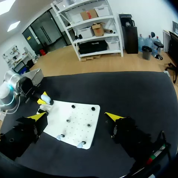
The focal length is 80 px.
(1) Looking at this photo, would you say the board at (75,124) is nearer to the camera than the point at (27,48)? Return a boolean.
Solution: true
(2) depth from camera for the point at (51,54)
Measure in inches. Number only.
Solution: 131.4
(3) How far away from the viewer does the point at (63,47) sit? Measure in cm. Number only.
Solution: 341.1
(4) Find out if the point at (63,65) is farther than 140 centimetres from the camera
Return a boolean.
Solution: true
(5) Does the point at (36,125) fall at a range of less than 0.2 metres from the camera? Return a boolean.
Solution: true
